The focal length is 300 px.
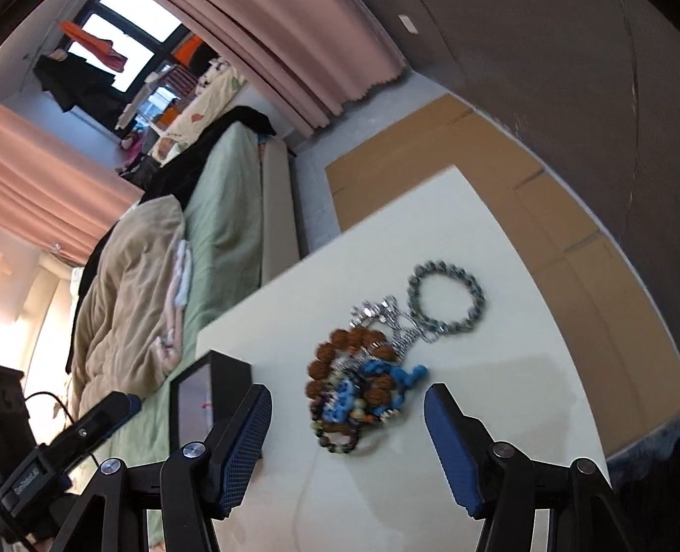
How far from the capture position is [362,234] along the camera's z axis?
32.2 cm

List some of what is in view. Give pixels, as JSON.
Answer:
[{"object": "grey bracelet", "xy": [445, 296]}, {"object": "box", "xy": [207, 392]}]

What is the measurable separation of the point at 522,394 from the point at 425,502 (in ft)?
0.322

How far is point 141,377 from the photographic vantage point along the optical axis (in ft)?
1.475

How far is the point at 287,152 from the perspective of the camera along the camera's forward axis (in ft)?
4.850

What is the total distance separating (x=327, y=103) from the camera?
55.48 inches

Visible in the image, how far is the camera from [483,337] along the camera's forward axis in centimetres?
19.4

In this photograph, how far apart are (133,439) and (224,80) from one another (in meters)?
1.629

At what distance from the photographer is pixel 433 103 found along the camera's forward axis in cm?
112.7

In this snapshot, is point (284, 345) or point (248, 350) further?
point (248, 350)

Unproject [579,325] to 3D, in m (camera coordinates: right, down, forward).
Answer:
(0.488, 0.084, 0.475)

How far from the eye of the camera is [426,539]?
0.462 ft

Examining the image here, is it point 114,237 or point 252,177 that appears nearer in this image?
point 114,237

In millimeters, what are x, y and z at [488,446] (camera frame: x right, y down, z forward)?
(42, 47, 69)

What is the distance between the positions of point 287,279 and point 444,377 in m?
0.228

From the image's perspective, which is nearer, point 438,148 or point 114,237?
point 114,237

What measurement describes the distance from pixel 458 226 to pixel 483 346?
0.360ft

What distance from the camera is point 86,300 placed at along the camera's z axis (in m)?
0.726
